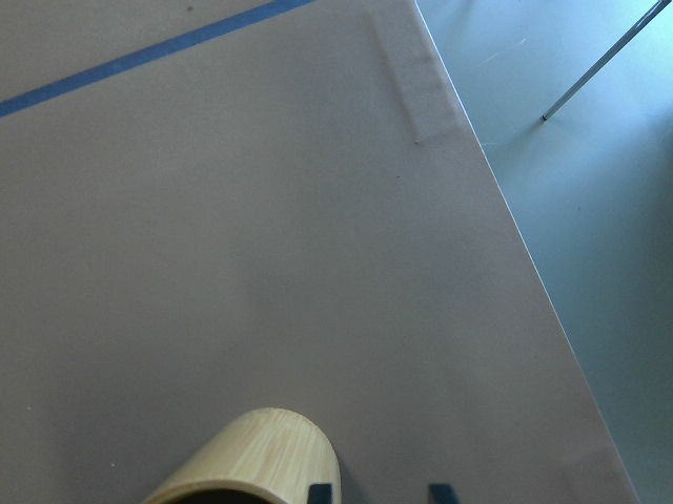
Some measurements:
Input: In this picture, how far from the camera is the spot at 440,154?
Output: approx. 31.6 cm
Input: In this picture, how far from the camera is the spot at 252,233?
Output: approx. 31.1 cm
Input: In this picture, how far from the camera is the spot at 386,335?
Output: approx. 30.2 cm
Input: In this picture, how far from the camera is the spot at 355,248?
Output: approx. 30.9 cm
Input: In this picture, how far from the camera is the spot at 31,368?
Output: approx. 30.1 cm
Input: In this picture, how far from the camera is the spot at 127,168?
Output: approx. 31.7 cm
